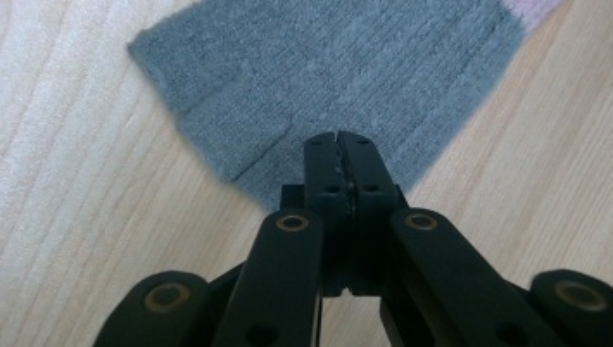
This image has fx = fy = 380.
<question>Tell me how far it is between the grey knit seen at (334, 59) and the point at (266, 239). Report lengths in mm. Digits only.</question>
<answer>67</answer>
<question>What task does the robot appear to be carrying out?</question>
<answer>The robot appears to be handling or preparing to grasp a piece of fabric, although the exact goal is not clear.</answer>
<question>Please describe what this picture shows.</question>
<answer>A black robotic gripper with its fingers together is positioned over a blue-grey knitted fabric item with a pinkish section at one edge, which lies on a light wood-grain surface.</answer>
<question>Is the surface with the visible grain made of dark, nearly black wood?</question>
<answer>No, the surface has a pale, light-coloured wood grain.</answer>
